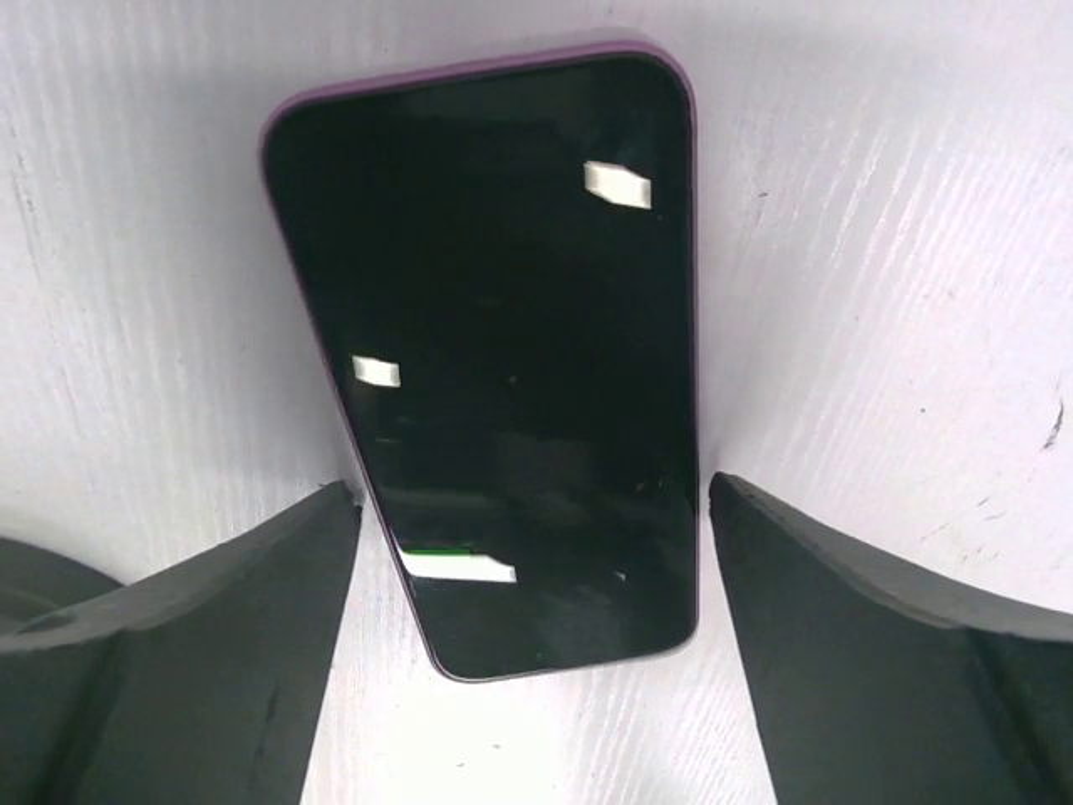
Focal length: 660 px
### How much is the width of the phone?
about 2.8 inches

